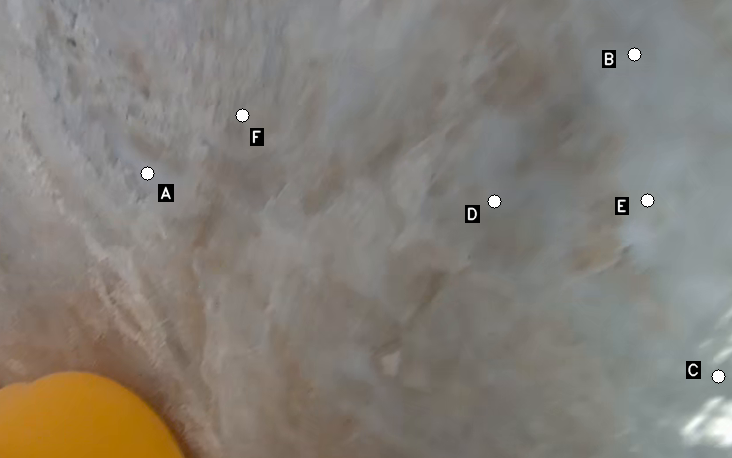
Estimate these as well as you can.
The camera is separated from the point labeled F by 17 centimeters.
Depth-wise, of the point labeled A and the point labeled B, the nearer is the point labeled B.
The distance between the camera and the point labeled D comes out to 16 centimeters.
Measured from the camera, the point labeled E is 16 centimeters away.
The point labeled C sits 16 centimeters from the camera.
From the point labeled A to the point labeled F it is 4 centimeters.
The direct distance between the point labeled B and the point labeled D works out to 4 centimeters.
